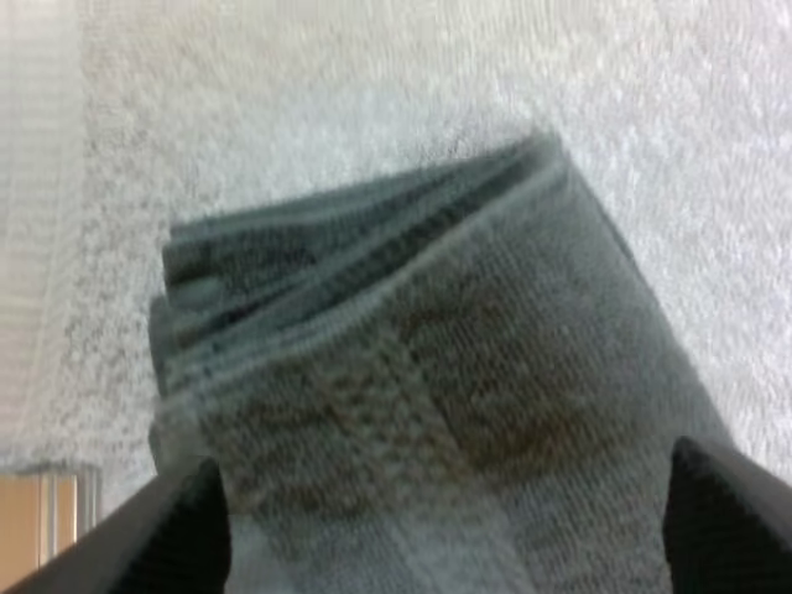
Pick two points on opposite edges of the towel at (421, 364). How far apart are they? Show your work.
Actual size ≈ 15.6 cm
Edge pixels: (155, 364), (689, 364)
Size in the image = 689 − 155 = 534 px
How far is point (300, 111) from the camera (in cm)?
24.8
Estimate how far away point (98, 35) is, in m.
0.247
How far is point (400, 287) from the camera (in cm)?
19.0
